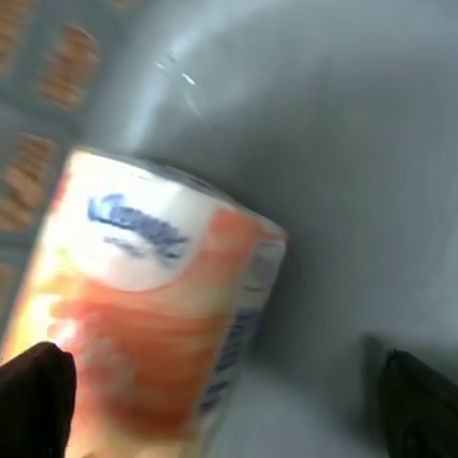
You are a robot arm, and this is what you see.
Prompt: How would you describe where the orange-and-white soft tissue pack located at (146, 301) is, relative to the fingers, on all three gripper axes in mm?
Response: 15 mm left, then 13 mm up, then 6 mm forward

